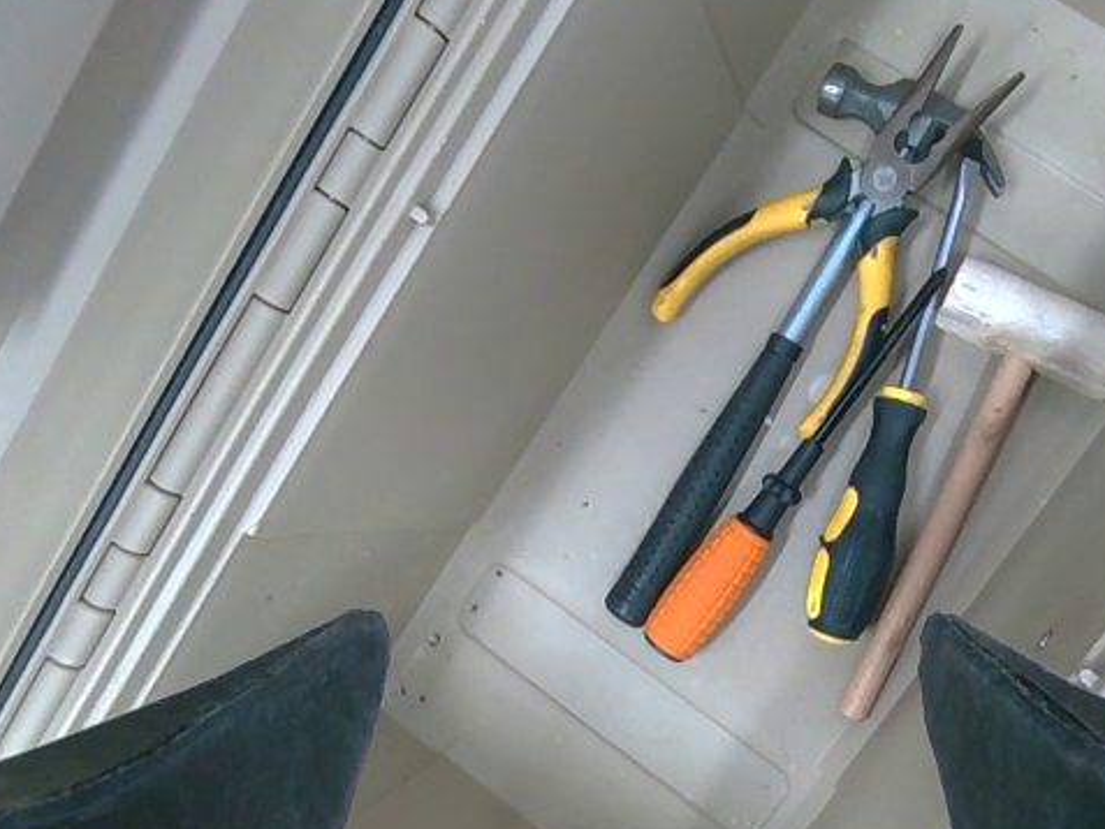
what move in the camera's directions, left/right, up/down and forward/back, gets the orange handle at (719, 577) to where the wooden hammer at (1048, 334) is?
right by 12.1 cm; up by 9.2 cm; back by 3.1 cm
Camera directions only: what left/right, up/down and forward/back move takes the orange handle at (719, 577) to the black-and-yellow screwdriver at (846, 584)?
right by 4.9 cm; down by 0.2 cm; back by 1.4 cm
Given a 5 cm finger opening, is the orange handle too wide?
nope
